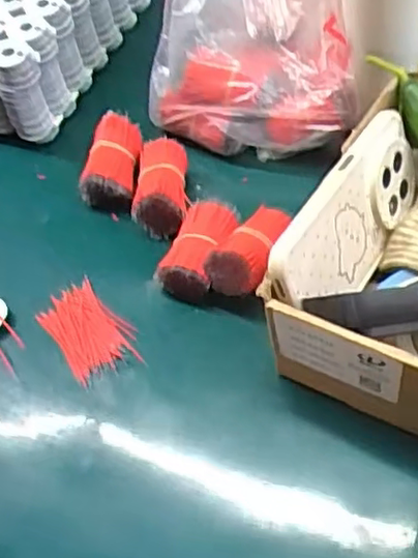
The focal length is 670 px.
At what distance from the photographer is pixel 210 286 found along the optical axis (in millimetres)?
450

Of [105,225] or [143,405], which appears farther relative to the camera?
[105,225]

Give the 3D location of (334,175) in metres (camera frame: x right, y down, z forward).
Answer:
(0.076, -0.062, 0.405)

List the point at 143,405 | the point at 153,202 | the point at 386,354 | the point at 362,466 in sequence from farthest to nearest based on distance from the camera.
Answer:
the point at 153,202 → the point at 143,405 → the point at 362,466 → the point at 386,354

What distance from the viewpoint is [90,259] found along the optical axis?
505mm

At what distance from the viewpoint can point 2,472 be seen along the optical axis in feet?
1.358

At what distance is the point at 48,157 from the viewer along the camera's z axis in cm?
56.9

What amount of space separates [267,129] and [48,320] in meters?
0.214

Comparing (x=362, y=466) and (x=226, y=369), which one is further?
(x=226, y=369)

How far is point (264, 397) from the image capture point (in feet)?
1.381

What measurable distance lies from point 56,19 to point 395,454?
0.416 metres

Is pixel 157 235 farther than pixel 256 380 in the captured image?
Yes

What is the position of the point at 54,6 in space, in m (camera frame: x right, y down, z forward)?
(-0.121, -0.213, 0.550)

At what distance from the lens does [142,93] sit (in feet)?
2.019

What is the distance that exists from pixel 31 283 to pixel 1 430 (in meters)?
0.111

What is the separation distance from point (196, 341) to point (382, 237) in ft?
0.472

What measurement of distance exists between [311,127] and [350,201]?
112 millimetres

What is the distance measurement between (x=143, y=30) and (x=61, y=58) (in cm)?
11.5

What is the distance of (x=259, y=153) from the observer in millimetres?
537

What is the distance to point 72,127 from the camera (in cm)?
57.9

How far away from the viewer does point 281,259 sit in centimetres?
37.1

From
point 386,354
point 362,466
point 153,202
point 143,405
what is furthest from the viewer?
point 153,202

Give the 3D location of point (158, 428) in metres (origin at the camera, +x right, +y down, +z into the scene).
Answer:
(-0.032, 0.094, 0.423)
